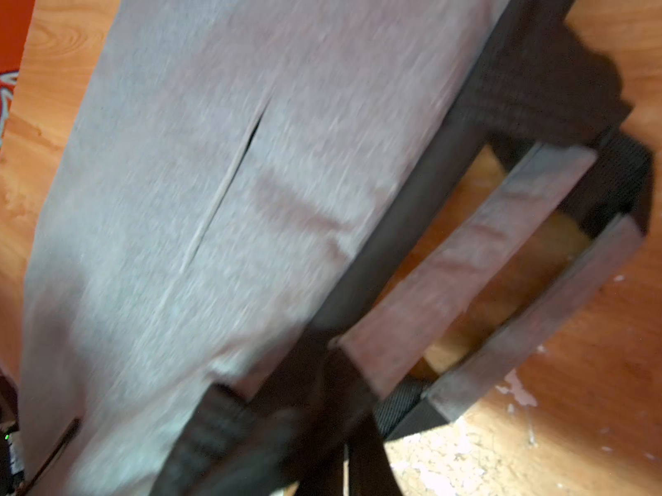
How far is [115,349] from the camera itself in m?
0.145

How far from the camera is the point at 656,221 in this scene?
100 millimetres

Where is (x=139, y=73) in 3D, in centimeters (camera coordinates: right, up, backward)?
(-12.1, 10.4, -18.4)

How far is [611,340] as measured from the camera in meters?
0.105

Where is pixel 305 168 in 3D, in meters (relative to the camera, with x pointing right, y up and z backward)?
(-0.009, 0.027, -0.102)

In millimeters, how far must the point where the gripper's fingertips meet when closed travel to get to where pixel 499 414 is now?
76

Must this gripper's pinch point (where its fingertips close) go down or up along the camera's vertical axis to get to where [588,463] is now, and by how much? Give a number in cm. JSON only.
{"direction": "down", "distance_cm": 3.1}

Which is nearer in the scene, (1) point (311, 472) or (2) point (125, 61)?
(1) point (311, 472)

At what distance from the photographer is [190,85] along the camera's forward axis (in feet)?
0.482

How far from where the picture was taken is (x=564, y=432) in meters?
0.110

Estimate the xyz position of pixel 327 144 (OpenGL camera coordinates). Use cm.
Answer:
(-0.1, 3.5, -9.9)

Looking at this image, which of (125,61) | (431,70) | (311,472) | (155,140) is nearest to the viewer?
(311,472)

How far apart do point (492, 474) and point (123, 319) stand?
18.5 centimetres

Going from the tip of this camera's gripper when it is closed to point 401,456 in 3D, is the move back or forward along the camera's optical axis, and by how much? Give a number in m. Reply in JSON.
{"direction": "forward", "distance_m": 0.044}

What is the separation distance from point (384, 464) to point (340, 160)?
3.17 inches

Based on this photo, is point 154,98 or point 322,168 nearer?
point 322,168

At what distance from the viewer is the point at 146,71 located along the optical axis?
17.8 centimetres

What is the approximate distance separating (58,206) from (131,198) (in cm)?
11.8

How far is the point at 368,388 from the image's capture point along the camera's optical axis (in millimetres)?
70

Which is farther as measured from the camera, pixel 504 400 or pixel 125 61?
pixel 125 61

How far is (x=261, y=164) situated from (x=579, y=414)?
0.527 ft

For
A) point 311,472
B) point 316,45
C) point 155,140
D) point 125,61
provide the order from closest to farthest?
point 311,472, point 316,45, point 155,140, point 125,61

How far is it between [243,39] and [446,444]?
0.663 feet

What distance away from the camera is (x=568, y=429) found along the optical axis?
0.359 ft

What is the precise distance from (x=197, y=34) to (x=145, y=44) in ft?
0.193

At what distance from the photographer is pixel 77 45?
1.178 feet

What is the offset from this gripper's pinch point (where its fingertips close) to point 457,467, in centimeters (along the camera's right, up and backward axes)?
(5.2, -4.6, -3.1)
